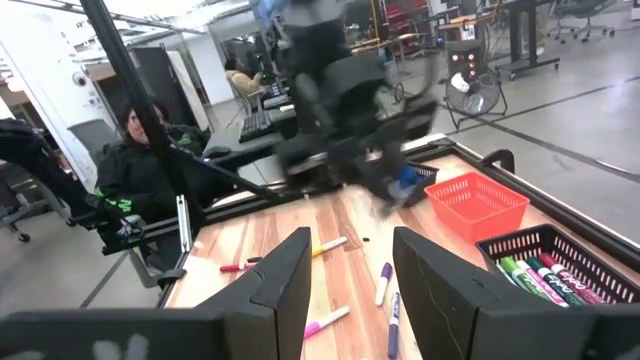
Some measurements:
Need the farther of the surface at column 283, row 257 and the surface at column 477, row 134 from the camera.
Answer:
the surface at column 477, row 134
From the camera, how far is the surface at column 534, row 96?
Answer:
352 cm
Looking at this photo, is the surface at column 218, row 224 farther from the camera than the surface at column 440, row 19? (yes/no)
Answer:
no
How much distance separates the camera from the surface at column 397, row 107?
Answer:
33 cm
